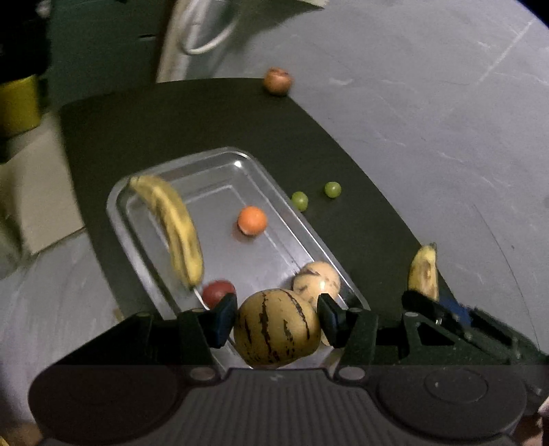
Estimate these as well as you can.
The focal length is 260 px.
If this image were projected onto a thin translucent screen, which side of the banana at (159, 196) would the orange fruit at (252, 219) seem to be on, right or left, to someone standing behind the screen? left
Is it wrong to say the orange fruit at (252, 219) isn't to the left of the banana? no
